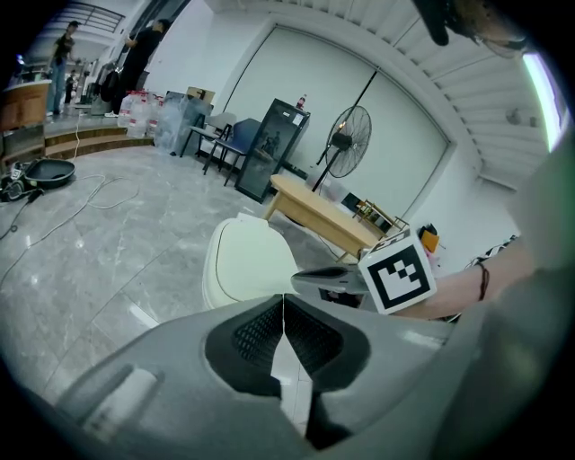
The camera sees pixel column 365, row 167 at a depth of 178 centimeters.
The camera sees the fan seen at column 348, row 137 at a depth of 119 centimeters.
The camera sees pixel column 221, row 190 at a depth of 132 centimeters.
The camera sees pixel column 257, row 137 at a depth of 121 centimeters.
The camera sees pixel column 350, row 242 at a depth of 76 centimeters.
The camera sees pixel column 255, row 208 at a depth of 137 centimeters.
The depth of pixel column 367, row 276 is 12 centimeters.
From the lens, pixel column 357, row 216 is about 192 centimeters away.
